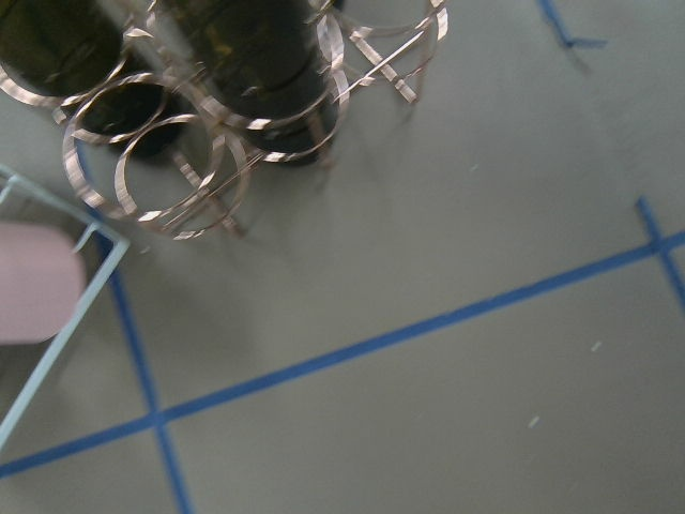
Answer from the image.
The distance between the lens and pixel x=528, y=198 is 38 cm.
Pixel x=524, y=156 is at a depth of 38 cm.
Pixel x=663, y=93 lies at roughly 39 cm from the camera.
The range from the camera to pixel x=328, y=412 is 37 cm.
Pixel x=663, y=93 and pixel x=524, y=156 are 12 cm apart.
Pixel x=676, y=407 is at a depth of 36 cm.
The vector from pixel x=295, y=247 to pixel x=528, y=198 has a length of 18 cm.
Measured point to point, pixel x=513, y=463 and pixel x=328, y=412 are 14 cm apart.
